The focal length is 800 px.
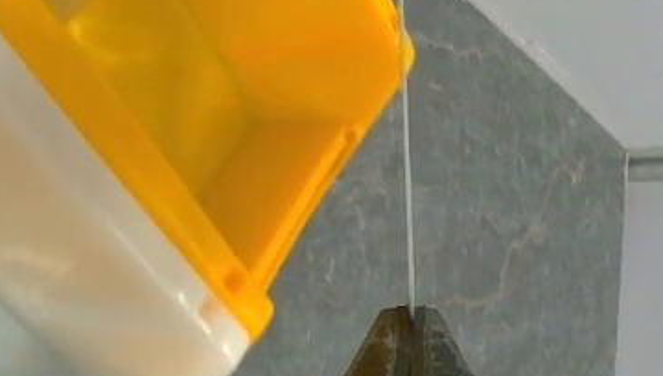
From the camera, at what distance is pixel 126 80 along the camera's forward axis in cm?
27.2

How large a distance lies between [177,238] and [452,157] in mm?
294

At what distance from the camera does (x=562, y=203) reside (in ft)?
1.99

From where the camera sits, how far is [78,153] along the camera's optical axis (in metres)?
0.17

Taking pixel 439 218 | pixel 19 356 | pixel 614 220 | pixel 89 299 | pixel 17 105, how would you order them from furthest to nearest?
pixel 614 220 > pixel 439 218 > pixel 19 356 > pixel 89 299 > pixel 17 105

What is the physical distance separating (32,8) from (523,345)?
1.491 ft

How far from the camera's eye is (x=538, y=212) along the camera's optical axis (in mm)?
568

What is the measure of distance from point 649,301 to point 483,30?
39.1 cm

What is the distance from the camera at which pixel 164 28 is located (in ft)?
0.93

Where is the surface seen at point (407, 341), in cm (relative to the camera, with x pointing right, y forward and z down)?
(1.2, 12.4, 2.4)

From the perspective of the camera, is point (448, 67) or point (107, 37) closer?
point (107, 37)

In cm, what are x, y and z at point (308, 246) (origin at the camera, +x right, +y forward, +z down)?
(-0.9, 35.4, 2.6)

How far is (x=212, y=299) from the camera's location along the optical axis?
198mm

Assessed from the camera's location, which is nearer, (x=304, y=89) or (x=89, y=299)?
(x=89, y=299)

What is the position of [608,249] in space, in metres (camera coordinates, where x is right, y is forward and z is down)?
(0.255, 0.707, 0.057)

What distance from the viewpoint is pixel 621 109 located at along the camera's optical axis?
654 mm

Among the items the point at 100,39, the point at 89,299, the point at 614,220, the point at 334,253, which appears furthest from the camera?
the point at 614,220

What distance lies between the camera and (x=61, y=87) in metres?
0.17

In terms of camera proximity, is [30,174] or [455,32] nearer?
[30,174]

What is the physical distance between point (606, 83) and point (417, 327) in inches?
20.35

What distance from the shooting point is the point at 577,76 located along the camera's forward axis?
59.4cm

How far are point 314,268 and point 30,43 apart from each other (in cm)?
21.2

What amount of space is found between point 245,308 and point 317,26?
0.364 feet
